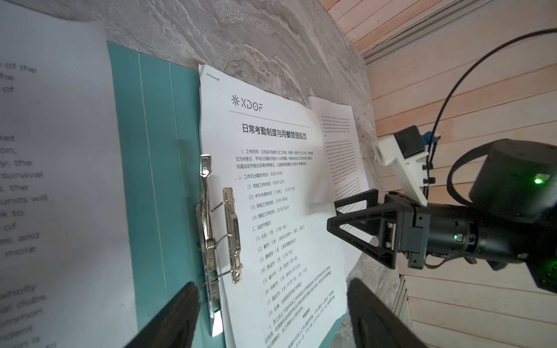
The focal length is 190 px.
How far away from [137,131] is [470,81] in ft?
2.647

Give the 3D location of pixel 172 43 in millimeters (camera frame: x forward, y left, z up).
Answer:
(160, 83, 104)

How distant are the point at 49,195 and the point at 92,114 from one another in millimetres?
47

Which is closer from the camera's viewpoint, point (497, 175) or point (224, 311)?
point (224, 311)

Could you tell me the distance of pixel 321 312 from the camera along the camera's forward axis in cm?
26.3

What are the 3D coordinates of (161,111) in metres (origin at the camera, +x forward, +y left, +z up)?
(0.145, 0.083, 0.047)

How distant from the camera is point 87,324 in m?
0.103

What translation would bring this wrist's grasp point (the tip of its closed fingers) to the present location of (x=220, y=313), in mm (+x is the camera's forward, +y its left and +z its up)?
(61, 41, -49)

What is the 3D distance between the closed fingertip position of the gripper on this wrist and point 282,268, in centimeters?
13.1

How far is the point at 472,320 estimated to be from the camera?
0.583 metres

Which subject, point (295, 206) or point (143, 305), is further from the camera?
point (295, 206)

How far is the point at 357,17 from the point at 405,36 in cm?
21.0

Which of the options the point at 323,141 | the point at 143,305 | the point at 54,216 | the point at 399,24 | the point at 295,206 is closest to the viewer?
the point at 54,216

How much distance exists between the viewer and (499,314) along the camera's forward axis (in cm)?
54.6

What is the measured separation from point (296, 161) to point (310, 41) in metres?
0.240

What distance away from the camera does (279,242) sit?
0.718 ft

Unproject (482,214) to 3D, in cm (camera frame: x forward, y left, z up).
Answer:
(21.8, -23.5, -3.7)

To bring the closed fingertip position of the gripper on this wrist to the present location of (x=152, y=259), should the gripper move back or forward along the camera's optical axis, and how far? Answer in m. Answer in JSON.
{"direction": "forward", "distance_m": 0.035}

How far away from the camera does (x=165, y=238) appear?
0.136 metres

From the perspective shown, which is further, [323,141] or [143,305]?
[323,141]

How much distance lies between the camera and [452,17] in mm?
550

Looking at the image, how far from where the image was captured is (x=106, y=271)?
111mm

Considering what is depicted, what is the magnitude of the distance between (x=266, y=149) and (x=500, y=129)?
2.279 feet

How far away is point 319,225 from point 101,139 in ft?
0.853

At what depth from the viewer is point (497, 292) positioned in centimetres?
54.5

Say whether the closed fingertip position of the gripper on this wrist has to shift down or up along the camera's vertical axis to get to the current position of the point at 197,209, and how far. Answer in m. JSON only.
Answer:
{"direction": "up", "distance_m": 0.028}

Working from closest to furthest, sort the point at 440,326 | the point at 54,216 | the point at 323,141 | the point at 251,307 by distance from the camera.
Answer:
the point at 54,216
the point at 251,307
the point at 323,141
the point at 440,326
